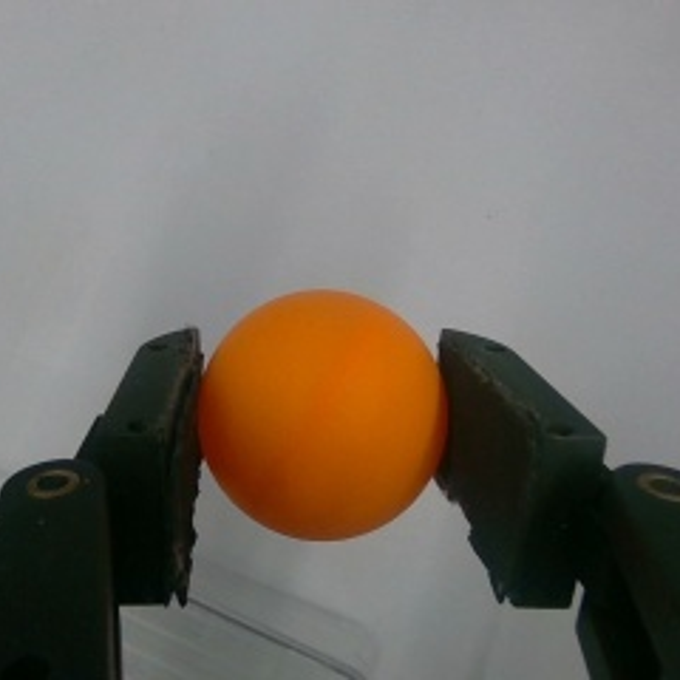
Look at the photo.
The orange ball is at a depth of 8 cm.
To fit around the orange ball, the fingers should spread 3 cm.
